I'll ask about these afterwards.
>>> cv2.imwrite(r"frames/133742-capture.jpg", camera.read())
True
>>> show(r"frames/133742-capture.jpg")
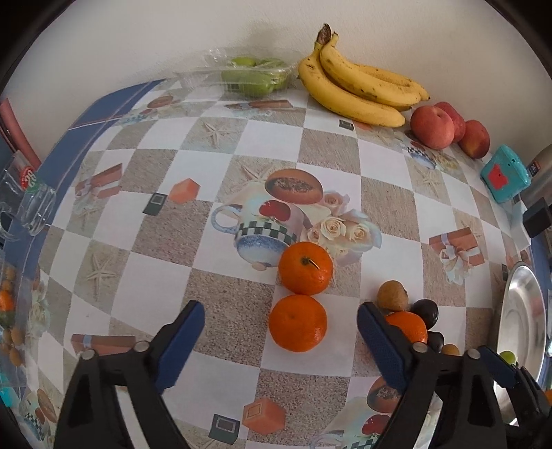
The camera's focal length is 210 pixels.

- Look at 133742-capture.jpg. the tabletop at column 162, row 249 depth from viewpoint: 16 cm
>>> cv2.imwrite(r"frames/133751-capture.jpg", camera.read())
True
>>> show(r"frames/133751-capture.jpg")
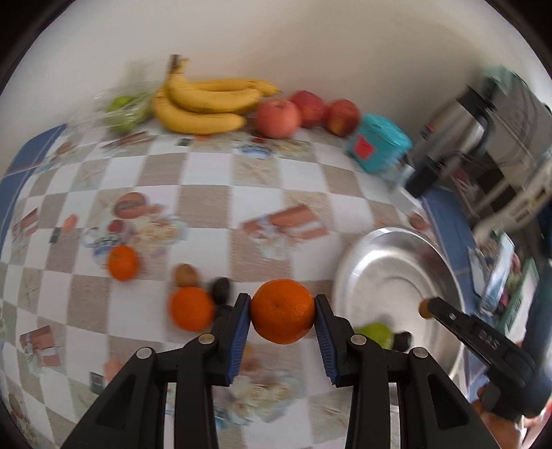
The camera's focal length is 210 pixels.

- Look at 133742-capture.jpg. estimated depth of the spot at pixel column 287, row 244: 17 cm
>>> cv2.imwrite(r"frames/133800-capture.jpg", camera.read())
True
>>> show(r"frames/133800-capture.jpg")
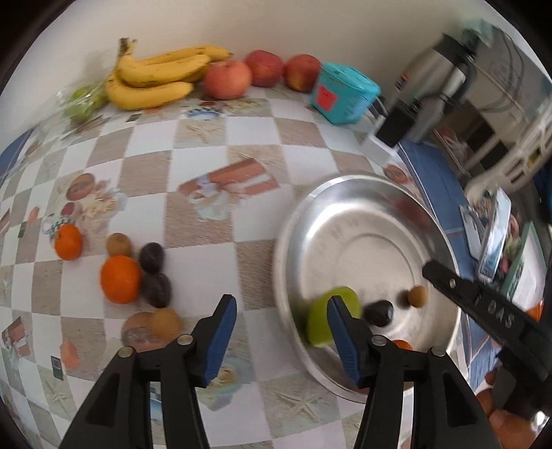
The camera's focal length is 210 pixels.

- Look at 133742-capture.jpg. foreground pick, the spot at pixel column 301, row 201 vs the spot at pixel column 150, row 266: the spot at pixel column 150, row 266
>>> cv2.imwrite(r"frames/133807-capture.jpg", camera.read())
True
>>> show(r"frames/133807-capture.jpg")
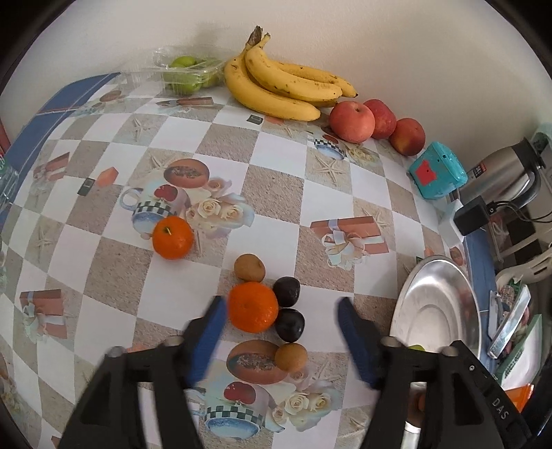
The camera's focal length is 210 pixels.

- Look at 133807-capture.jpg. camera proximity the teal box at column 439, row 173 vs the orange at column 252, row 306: the orange
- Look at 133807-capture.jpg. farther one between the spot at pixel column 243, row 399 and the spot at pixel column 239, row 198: the spot at pixel column 239, row 198
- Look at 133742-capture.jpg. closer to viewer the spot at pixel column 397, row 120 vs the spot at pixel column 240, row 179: the spot at pixel column 240, row 179
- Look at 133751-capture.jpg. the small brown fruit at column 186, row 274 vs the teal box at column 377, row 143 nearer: the small brown fruit
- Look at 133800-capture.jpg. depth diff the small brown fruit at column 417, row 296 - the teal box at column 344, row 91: -5 cm
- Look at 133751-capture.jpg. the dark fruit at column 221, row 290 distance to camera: 18 cm
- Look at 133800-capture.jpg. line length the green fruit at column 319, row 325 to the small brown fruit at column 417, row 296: 13 cm
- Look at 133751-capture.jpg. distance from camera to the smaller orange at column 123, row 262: 16 cm
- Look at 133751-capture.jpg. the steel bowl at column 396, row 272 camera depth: 26 cm
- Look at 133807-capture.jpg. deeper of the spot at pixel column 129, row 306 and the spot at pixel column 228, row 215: the spot at pixel column 228, row 215
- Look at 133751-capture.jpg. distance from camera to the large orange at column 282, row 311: 10 cm
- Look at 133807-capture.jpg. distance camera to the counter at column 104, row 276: 15 cm
